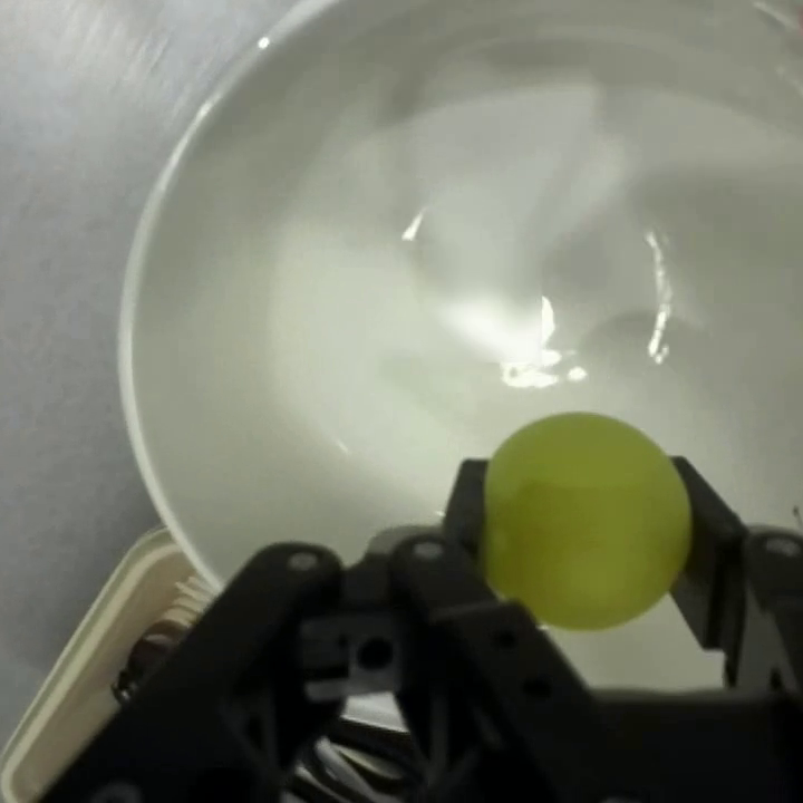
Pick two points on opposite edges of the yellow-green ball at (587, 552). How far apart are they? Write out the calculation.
True span ≈ 4.1 cm
Endpoints: (587, 413), (587, 630)
Span in pixels = 630 - 413 = 217 px
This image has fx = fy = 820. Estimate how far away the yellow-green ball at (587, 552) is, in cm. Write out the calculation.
Depth = focal length × true span / span in pixels = 820 × 4.1 / 217 = 15.5 cm
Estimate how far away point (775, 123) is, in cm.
17.4
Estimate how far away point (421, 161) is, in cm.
19.3
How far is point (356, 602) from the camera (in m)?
0.12
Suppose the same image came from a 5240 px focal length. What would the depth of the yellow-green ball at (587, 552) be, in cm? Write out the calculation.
Depth = focal length × true span / span in pixels = 5240 × 4.1 / 217 = 99.0 cm
